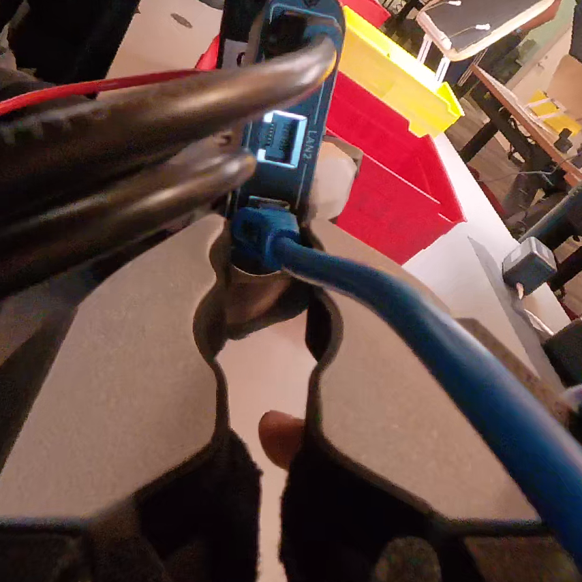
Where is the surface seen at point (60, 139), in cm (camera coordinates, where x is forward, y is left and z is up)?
(5.7, 2.5, 1.7)

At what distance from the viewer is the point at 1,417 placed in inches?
2.95

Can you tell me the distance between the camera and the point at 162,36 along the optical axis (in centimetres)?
68.2

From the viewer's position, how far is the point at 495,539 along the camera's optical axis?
2.57 inches

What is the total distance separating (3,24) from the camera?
1033 mm

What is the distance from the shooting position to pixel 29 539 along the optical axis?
0.062 metres

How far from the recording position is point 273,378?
1.272 feet

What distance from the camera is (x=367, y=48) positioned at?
97.7 centimetres

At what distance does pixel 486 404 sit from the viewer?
6.8 cm

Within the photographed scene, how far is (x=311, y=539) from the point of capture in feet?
1.024
